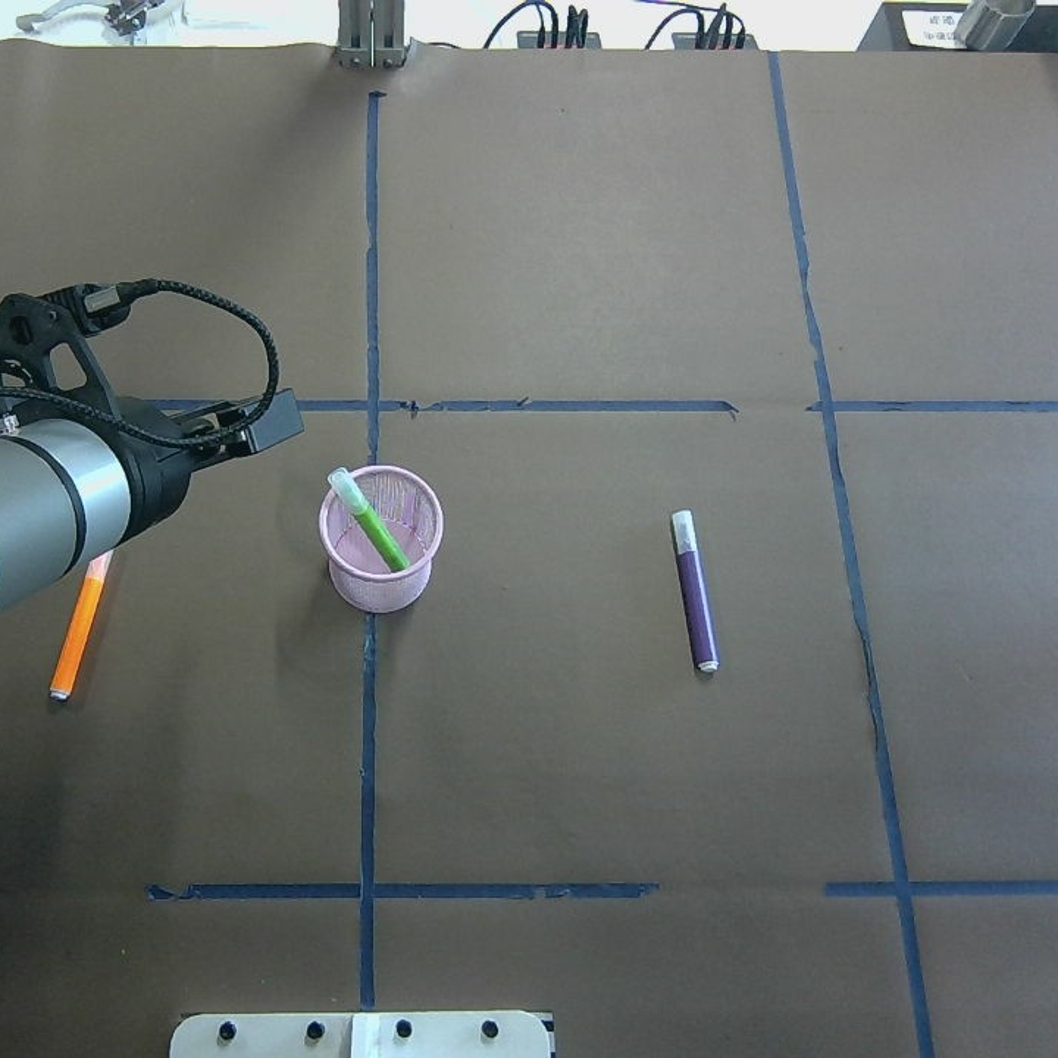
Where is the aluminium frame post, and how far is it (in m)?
(371, 33), 0.992 m
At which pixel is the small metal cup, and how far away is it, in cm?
(991, 25), 107.6 cm
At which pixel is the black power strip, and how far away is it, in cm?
(547, 34), 113.3 cm
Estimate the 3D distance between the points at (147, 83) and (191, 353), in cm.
31.3
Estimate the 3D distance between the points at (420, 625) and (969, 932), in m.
0.46
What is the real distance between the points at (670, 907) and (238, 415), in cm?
48.6
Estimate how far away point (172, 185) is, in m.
0.98
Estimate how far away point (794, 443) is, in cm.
89.0
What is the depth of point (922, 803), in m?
0.79
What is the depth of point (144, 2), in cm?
117.7
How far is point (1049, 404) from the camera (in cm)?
90.2
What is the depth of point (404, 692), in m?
0.81
